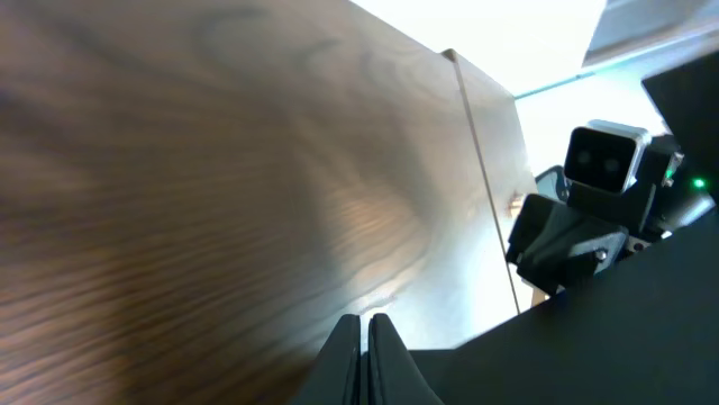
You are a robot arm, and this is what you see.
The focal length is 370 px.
how far is it pixel (205, 204) to pixel (99, 84)
(A) 77 millimetres (B) 130 millimetres

(A)

Say the depth of pixel (99, 84).
(A) 172 millimetres (B) 111 millimetres (C) 417 millimetres (D) 268 millimetres

(A)

Is distance camera to pixel (338, 290) smaller than 150 millimetres?
(A) No (B) Yes

(A)

Work out how far pixel (538, 240) is from the camera's viewpoint.
(A) 233 millimetres (B) 367 millimetres

(A)

What's the distance between pixel (400, 291) and pixel (538, 240)?
(A) 94 millimetres (B) 200 millimetres (C) 424 millimetres

(B)

How far is pixel (253, 371) from me, looking through this camera?
(A) 216 millimetres (B) 396 millimetres (C) 723 millimetres

(A)

I want to know how far pixel (205, 204) is from the camera.
(A) 212 millimetres (B) 59 millimetres (C) 112 millimetres (D) 403 millimetres

(A)

From the camera's point of view, is pixel (400, 291) more than 220 millimetres away?
(A) No (B) Yes

(B)

